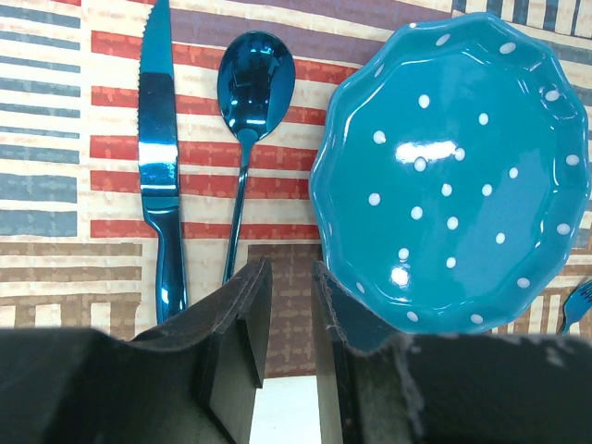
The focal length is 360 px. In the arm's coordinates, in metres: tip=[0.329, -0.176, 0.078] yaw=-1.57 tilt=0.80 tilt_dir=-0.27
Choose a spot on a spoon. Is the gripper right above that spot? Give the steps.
Spoon: at (257, 71)
Going straight down, the gripper lands at: (263, 238)
Error right in the picture ≈ -0.006 m
Error up in the picture ≈ 0.087 m
Picture right, in the arm's axes = (cos(yaw), sin(yaw)) = (cos(-1.57), sin(-1.57)) = (0.001, -1.000)
Picture up, in the arm's axes = (-sin(yaw), cos(yaw)) = (1.000, 0.001)
Move = error right × picture right + error up × picture up = -0.006 × (0.001, -1.000) + 0.087 × (1.000, 0.001) = (0.087, 0.006) m
Target = tip + move = (0.329, -0.176) + (0.087, 0.006) = (0.416, -0.170) m
Length of the move = √(0.087² + 0.006²) = 0.087 m
Lined up (within 0.02 m)? 0.087 ≥ 0.02, so no
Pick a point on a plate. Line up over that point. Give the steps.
Plate: at (449, 185)
Going straight down, the gripper lands at: (263, 238)
Error right in the picture ≈ 0.120 m
Error up in the picture ≈ 0.031 m
Picture right, in the arm's axes = (cos(yaw), sin(yaw)) = (cos(-1.57), sin(-1.57)) = (0.001, -1.000)
Picture up, in the arm's axes = (-sin(yaw), cos(yaw)) = (1.000, 0.001)
Move = error right × picture right + error up × picture up = 0.120 × (0.001, -1.000) + 0.031 × (1.000, 0.001) = (0.031, -0.120) m
Target = tip + move = (0.329, -0.176) + (0.031, -0.120) = (0.360, -0.296) m
Length of the move = √(0.031² + (-0.120)²) = 0.124 m
Lined up already (within 0.02 m)? 0.124 ≥ 0.02, so no
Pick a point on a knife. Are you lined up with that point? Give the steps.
Knife: at (157, 111)
Going straight down, the gripper lands at: (263, 238)
Error right in the picture ≈ -0.056 m
Error up in the picture ≈ 0.070 m
Picture right, in the arm's axes = (cos(yaw), sin(yaw)) = (cos(-1.57), sin(-1.57)) = (0.001, -1.000)
Picture up, in the arm's axes = (-sin(yaw), cos(yaw)) = (1.000, 0.001)
Move = error right × picture right + error up × picture up = -0.056 × (0.001, -1.000) + 0.070 × (1.000, 0.001) = (0.070, 0.056) m
Target = tip + move = (0.329, -0.176) + (0.070, 0.056) = (0.399, -0.120) m
Length of the move = √(0.070² + 0.056²) = 0.090 m
Lined up (within 0.02 m)? 0.090 ≥ 0.02, so no
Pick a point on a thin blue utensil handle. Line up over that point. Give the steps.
Thin blue utensil handle: at (163, 219)
Going straight down, the gripper lands at: (263, 238)
Error right in the picture ≈ -0.055 m
Error up in the picture ≈ 0.013 m
Picture right, in the arm's axes = (cos(yaw), sin(yaw)) = (cos(-1.57), sin(-1.57)) = (0.001, -1.000)
Picture up, in the arm's axes = (-sin(yaw), cos(yaw)) = (1.000, 0.001)
Move = error right × picture right + error up × picture up = -0.055 × (0.001, -1.000) + 0.013 × (1.000, 0.001) = (0.013, 0.055) m
Target = tip + move = (0.329, -0.176) + (0.013, 0.055) = (0.342, -0.121) m
Length of the move = √(0.013² + 0.055²) = 0.057 m
Lined up already (within 0.02 m)? 0.057 ≥ 0.02, so no
